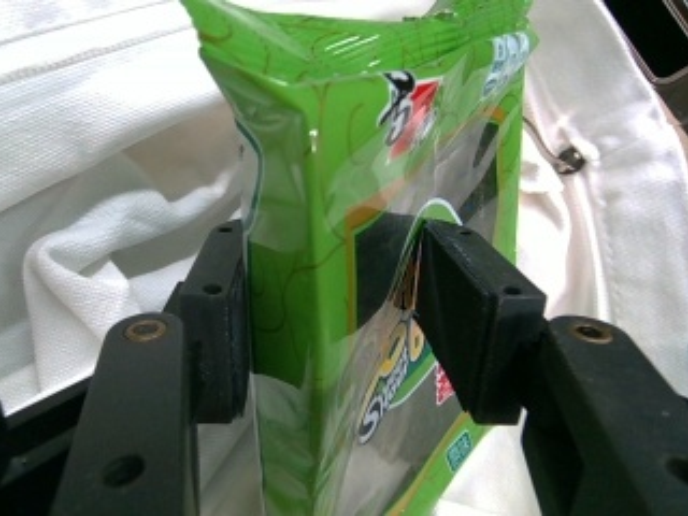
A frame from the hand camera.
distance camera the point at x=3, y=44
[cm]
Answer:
about 8.8 centimeters
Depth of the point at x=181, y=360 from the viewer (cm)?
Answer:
about 6.4 centimeters
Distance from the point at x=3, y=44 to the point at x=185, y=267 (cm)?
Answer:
about 7.9 centimeters
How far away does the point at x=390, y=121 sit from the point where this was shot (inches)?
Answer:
about 3.2 inches
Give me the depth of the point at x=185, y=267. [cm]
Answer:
about 15.0 centimeters
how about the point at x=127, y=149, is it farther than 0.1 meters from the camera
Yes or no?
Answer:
yes
